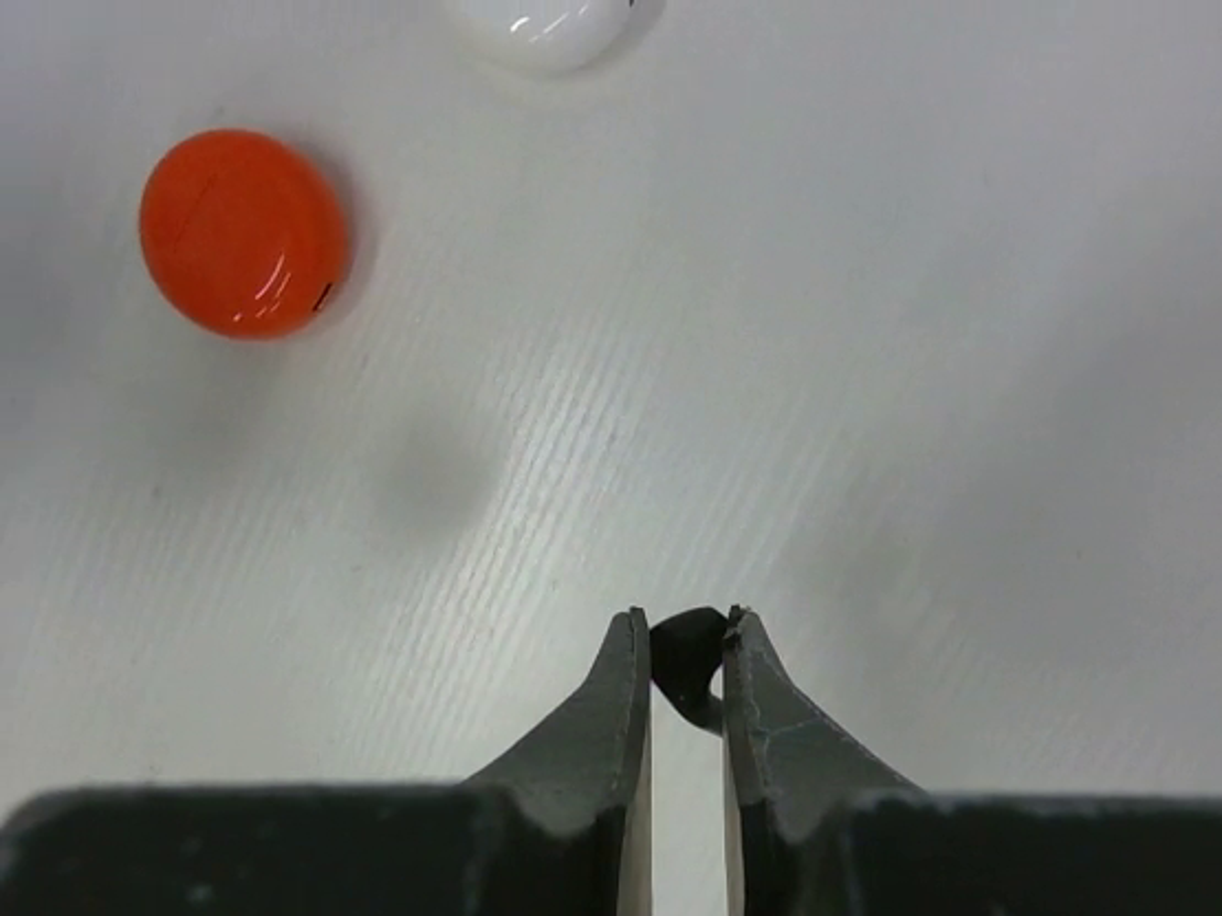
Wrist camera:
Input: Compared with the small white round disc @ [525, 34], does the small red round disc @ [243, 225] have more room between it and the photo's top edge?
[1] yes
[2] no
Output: 1
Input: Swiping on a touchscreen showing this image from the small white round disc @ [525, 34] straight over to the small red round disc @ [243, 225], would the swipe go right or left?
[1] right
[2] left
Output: 2
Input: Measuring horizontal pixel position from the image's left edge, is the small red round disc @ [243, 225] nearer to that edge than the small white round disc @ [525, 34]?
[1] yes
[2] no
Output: 1
